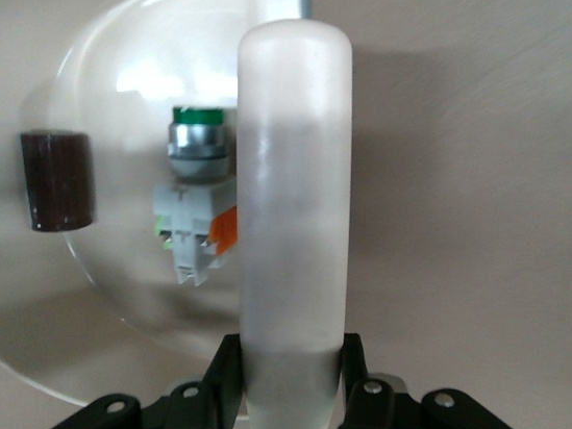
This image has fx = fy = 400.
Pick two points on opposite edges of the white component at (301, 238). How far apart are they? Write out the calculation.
Physical size ≈ 3.4 cm
Edge pixels: (240, 237), (347, 239)
Apparent size = √((347 - 240)² + (239 - 237)²) = 107 px
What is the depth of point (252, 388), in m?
0.14
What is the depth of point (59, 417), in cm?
29.4
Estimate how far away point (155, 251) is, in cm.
23.0
